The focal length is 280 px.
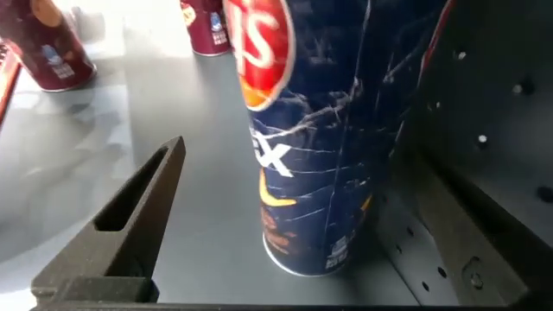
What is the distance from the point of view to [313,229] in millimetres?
131

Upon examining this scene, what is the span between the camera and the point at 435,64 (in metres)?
0.110

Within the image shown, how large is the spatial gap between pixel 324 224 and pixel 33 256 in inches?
8.73

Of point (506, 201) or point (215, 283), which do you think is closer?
point (506, 201)

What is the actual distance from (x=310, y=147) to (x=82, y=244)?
2.69 inches

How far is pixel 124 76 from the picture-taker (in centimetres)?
35.3

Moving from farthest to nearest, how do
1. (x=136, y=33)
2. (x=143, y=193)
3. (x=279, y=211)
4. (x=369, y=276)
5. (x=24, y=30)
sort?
1. (x=136, y=33)
2. (x=24, y=30)
3. (x=369, y=276)
4. (x=279, y=211)
5. (x=143, y=193)

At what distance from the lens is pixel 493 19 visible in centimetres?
8.6

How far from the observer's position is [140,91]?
332 mm

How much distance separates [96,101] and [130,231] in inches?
12.12

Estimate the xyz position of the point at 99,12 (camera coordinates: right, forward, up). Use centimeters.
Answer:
(-30.4, 48.5, 24.7)

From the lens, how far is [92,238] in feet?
0.241

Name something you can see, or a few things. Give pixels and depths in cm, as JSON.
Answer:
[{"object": "can", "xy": [320, 130], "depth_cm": 8.4}]

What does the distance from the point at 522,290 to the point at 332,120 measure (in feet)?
0.195

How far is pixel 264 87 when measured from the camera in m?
0.077

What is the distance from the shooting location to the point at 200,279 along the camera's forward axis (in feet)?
0.634

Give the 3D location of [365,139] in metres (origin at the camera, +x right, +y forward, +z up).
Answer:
(0.028, 0.088, 0.005)

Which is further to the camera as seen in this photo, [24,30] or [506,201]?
[24,30]
